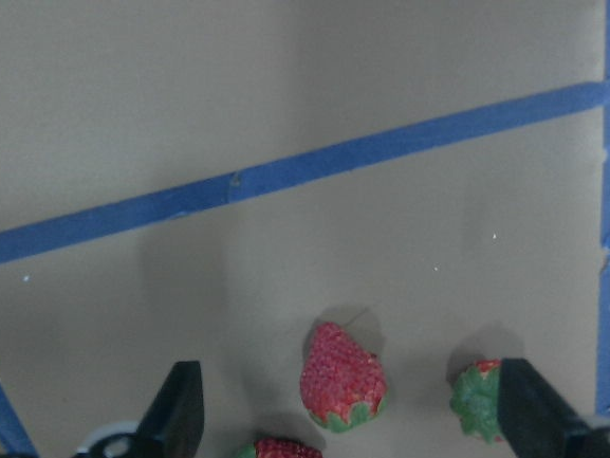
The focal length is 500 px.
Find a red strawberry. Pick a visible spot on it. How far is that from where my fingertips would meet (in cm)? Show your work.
Where the fingertips would meet: at (349, 373), depth ≈ 15.9 cm
Red strawberry: at (344, 386), depth ≈ 16.7 cm
Ahead = object depth - fingertip depth = 16.7 - 15.9 = 0.8 cm
Right of the fingertips ≈ -0.1 cm
Down from the fingertips ≈ 0.6 cm
Distance = sqrt(ahead^2 + right^2 + down^2) = sqrt(0.8^2 + (-0.1)^2 + 0.6^2) = 1.0 cm
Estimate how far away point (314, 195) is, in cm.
16.5
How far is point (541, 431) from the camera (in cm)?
11.6
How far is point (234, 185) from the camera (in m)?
0.158
